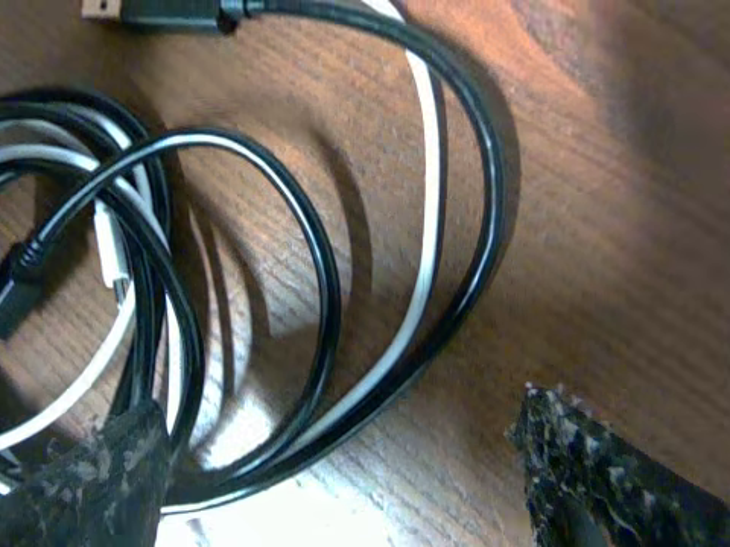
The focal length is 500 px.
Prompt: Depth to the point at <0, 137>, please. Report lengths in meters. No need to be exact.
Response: 0.13 meters

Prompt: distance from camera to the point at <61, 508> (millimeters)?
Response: 58 millimeters

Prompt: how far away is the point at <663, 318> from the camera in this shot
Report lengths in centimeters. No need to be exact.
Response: 11 centimeters

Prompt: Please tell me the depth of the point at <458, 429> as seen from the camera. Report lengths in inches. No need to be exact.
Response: 4 inches

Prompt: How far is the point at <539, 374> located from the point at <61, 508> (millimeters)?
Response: 91 millimeters

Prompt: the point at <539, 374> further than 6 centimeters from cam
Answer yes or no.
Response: yes

